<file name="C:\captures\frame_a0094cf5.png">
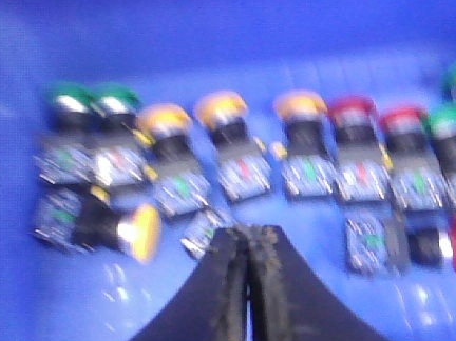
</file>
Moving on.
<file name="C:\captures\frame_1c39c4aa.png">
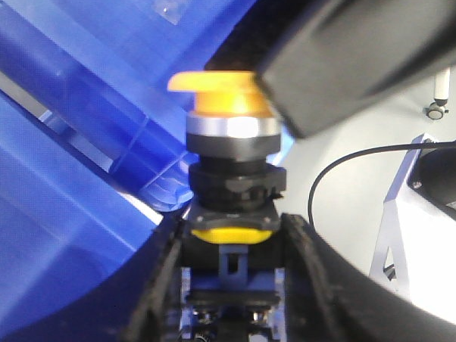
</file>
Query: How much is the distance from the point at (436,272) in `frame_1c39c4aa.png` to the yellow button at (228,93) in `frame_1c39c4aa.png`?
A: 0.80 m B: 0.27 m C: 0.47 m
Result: C
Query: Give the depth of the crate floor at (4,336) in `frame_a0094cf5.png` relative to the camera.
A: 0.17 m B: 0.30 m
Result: B
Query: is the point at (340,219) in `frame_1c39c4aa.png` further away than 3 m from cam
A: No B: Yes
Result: A
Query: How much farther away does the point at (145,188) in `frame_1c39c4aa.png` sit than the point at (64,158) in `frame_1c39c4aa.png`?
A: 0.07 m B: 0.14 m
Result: B
